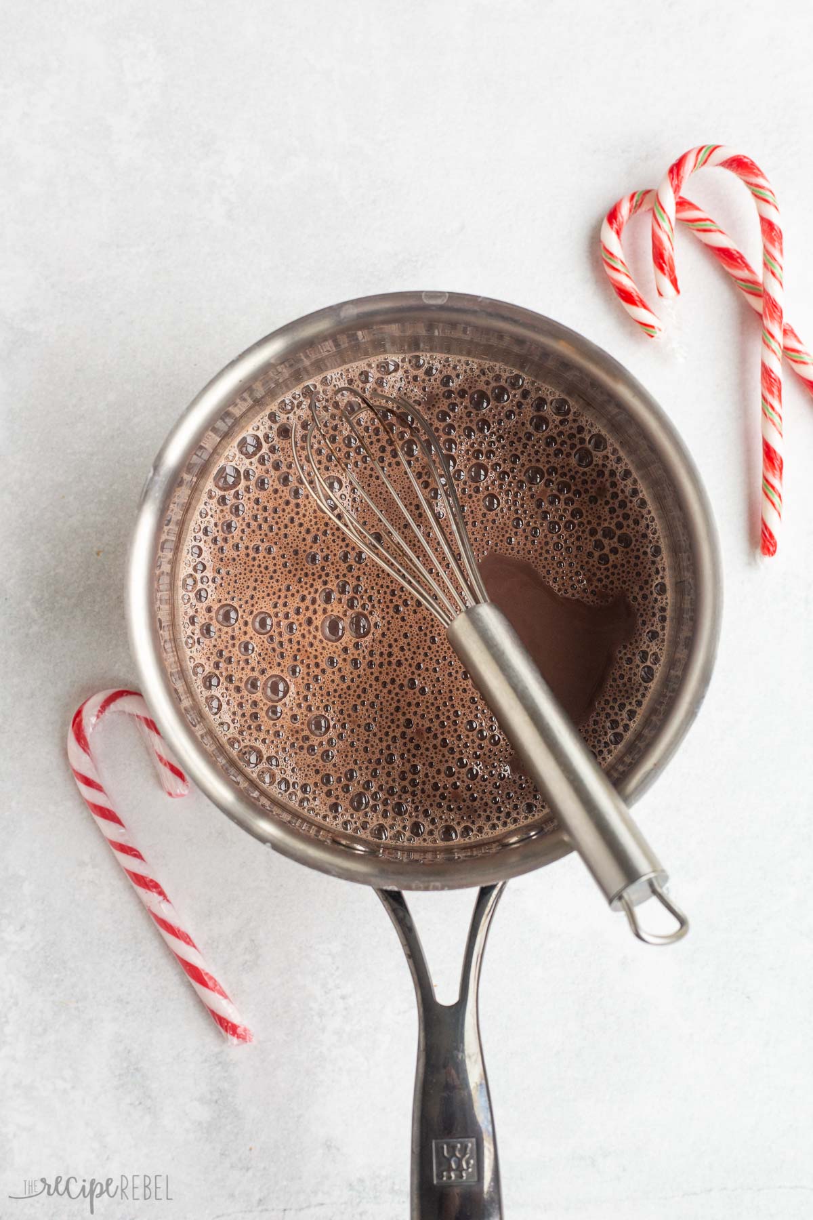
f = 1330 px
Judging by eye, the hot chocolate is 0.414 metres from the camera.
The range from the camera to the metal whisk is 0.400 metres.
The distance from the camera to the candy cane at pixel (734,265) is 0.473 metres.
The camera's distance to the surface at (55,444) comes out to 0.466 metres.
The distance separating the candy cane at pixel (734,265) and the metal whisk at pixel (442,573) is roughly 0.170 metres.
